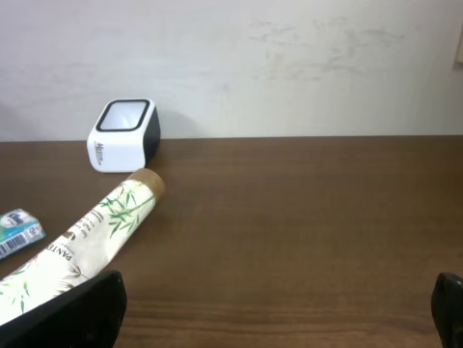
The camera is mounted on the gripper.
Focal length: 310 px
### To get the teal packet over to the tube, would it have to go right or left in the image?
right

### If the gripper moves 8cm forward, will its fingertips undershoot the tube? Reply YES or NO.
YES

